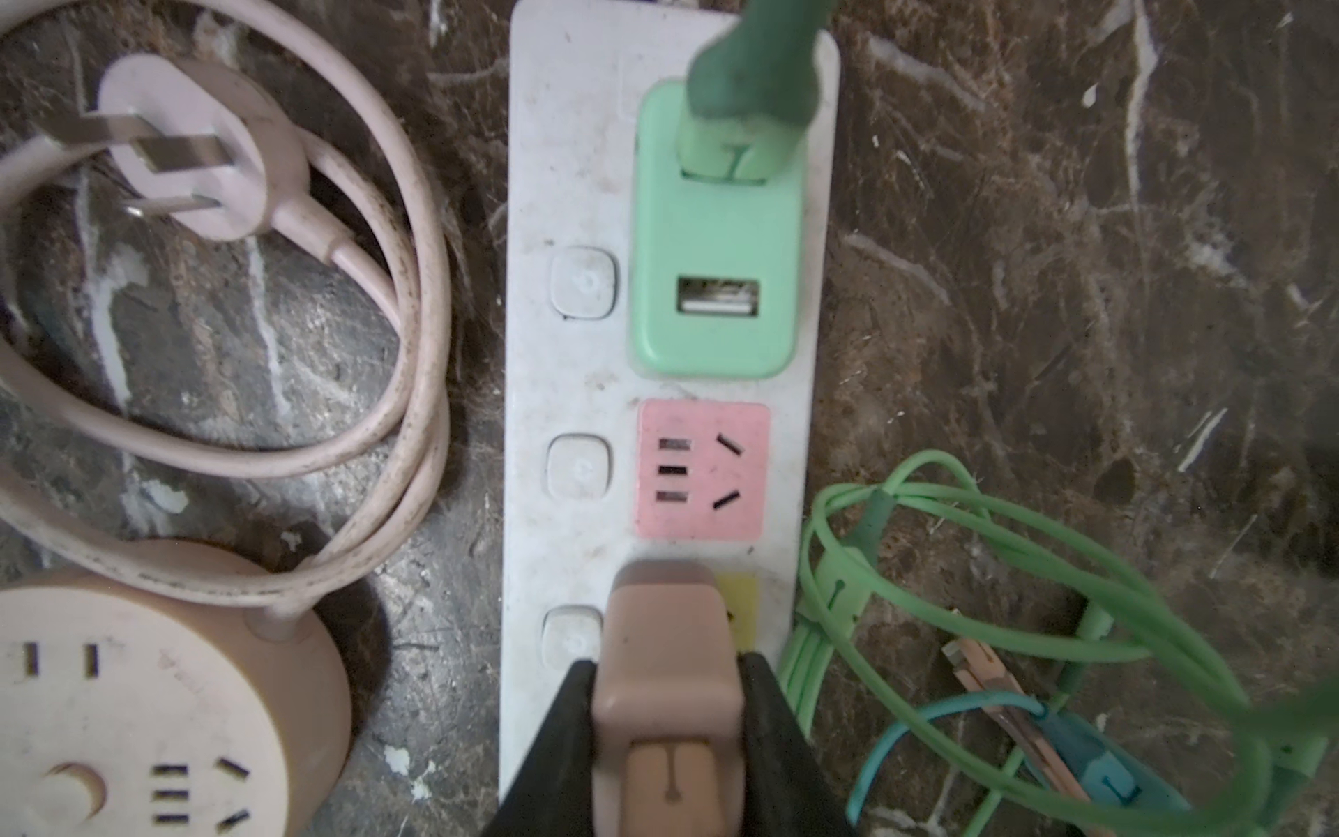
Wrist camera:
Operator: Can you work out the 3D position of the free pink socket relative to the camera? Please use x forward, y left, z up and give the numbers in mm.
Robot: [119, -8, -6]
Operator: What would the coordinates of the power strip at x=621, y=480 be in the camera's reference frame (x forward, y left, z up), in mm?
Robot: [118, 12, -16]
